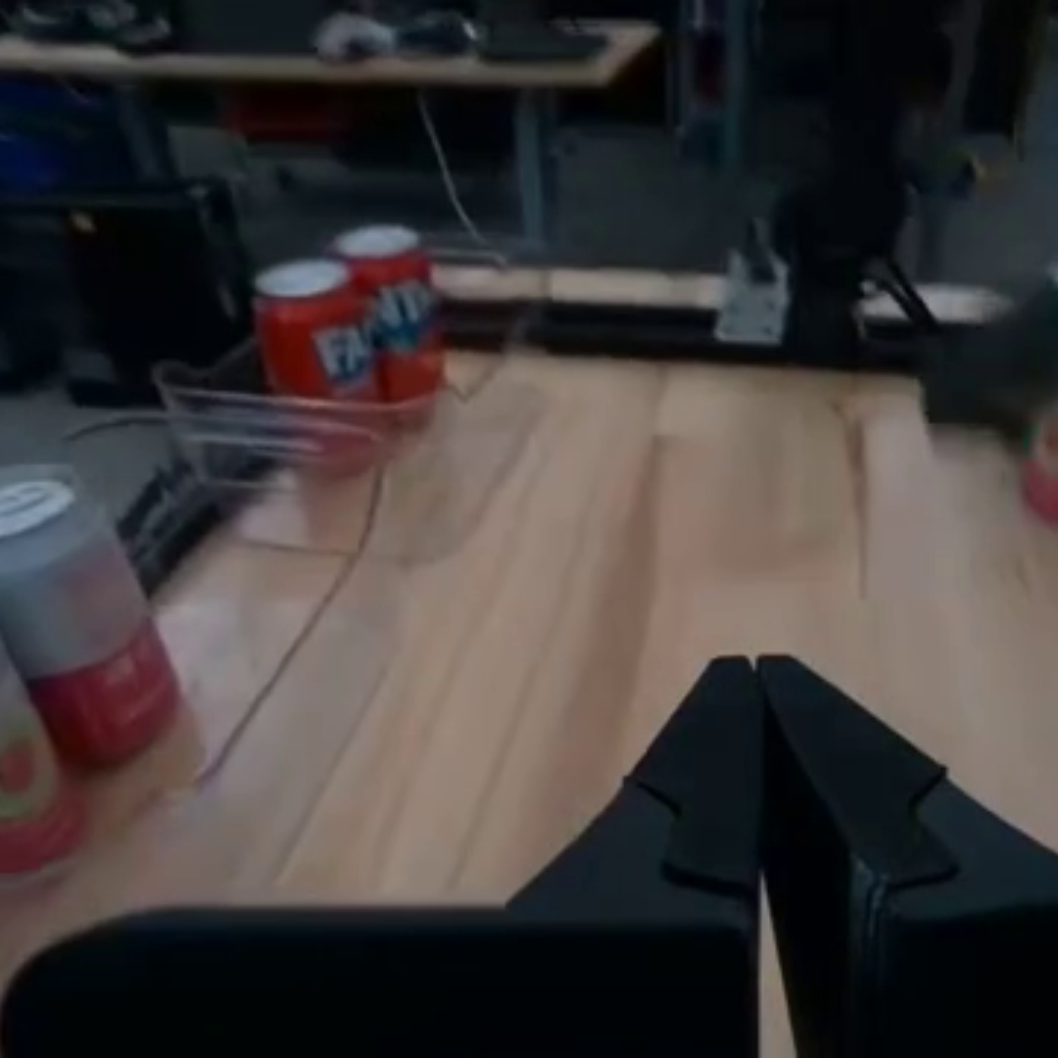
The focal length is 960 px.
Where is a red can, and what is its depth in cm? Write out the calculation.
Pixel: (383, 251)
Opposite edges: (373, 227), (428, 394)
Apparent span = √((428 - 373)² + (394 - 227)²) = 176 px
Real span ≈ 11.3 cm
Distance from the camera = focal length · real span / apparent span = 960 · 11.3 / 176 = 61.6 cm
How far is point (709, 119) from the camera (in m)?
3.742
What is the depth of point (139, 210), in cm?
221.1
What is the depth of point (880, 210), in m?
0.650
